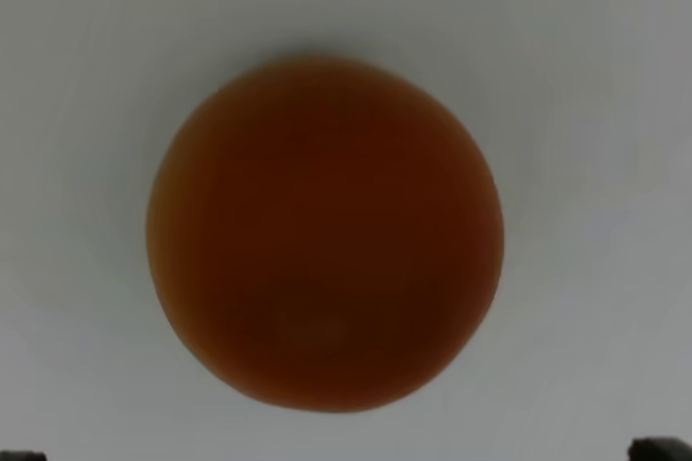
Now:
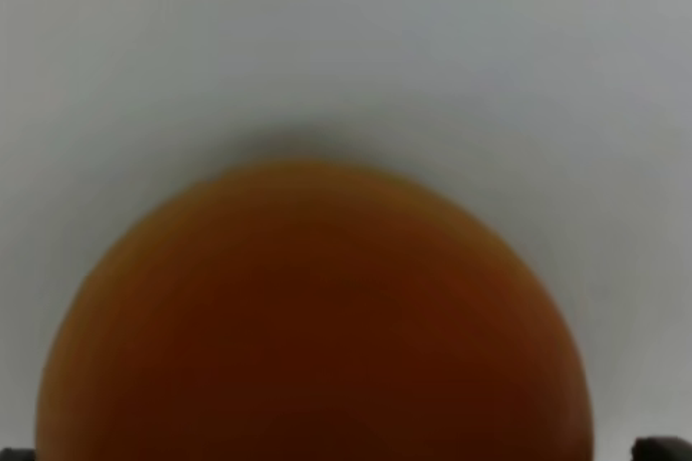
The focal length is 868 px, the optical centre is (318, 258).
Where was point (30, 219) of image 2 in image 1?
[136, 111]
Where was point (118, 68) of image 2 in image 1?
[197, 11]
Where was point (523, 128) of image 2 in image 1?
[458, 57]
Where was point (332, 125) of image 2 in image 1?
[334, 52]
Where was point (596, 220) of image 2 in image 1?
[508, 121]
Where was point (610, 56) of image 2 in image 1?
[513, 11]
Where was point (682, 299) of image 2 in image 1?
[568, 179]
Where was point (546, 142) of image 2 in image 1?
[473, 67]
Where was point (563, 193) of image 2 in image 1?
[486, 102]
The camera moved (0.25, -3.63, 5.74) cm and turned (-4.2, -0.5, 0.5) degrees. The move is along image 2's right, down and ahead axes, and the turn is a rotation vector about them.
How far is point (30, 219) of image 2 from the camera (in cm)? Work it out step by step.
In image 1: (136, 111)
Lens distortion: small
Corrected for the turn = (136, 111) rotated by (4.2, 0.5, -0.5) degrees = (140, 47)
Disparity in y = 47 − 219 = -172 px
Pixels from centre = 47 − 258 = -211 px
Depth = (focal length × move down − pixels from centre × move ahead) / disparity = (868 × (-3.63) − (-211) × 5.74) / (-172) = (-3150.84 − (-1211.14)) / (-172) = -1939.7 / (-172) = 11.3 cm
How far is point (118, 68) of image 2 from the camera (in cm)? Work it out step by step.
In image 1: (197, 11)
Lens distortion: small
Corrected for the turn = (197, 11) rotated by (4.2, 0.5, -0.5) degrees = (199, -58)
Disparity in y = -58 − 68 = -126 px
Pixels from centre = -58 − 258 = -316 px
Depth = (focal length × move down − pixels from centre × move ahead) / disparity = (868 × (-3.63) − (-316) × 5.74) / (-126) = (-3150.84 − (-1813.84)) / (-126) = -1337 / (-126) = 10.6 cm
